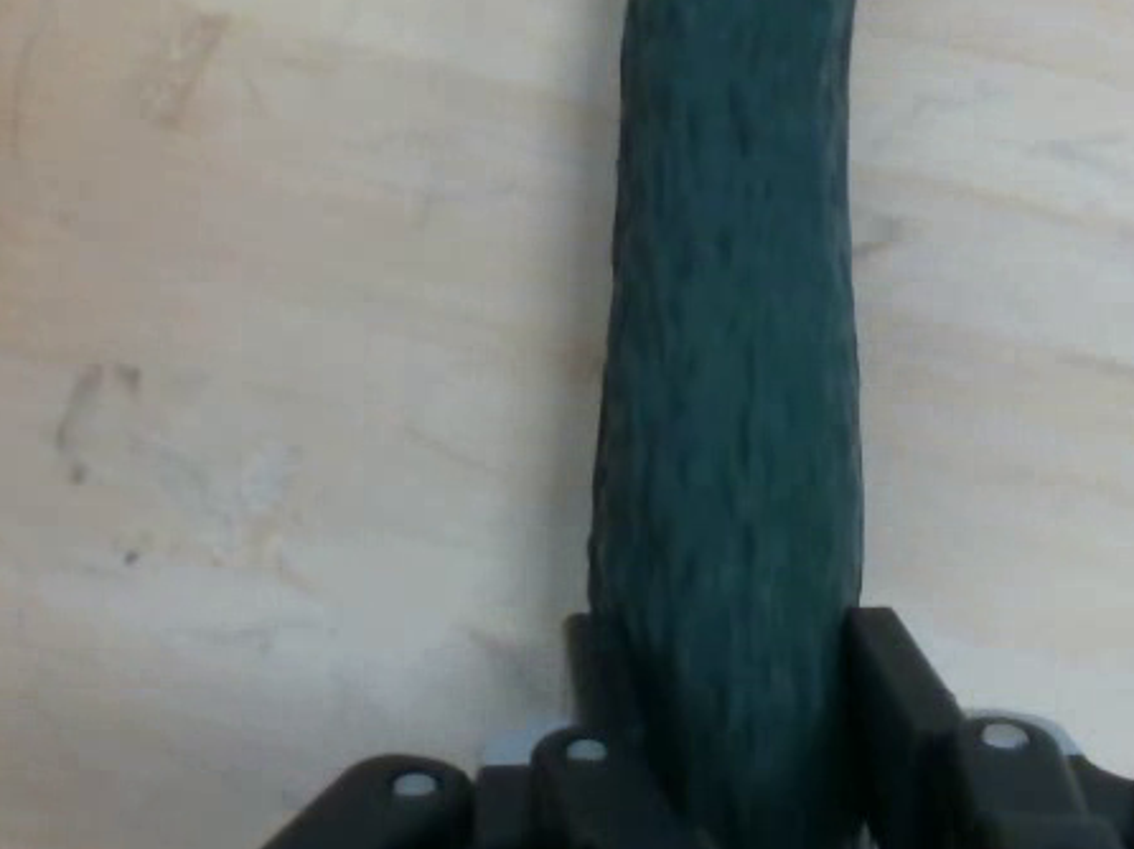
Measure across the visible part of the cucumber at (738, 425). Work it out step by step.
True size ≈ 3.4 cm
Opposite edges: (601, 428), (857, 424)
Size in pixels = √((857 - 601)² + (428 - 424)²) = 256 px
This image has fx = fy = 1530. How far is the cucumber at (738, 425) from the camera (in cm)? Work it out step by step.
Distance = focal length · true size / size in pixels = 1530 · 3.4 / 256 = 20.3 cm
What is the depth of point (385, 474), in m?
0.251
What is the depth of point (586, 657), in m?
0.182
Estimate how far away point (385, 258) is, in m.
0.262
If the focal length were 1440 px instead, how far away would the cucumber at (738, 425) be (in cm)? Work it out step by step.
Distance = focal length · true size / size in pixels = 1440 · 3.4 / 256 = 19.1 cm
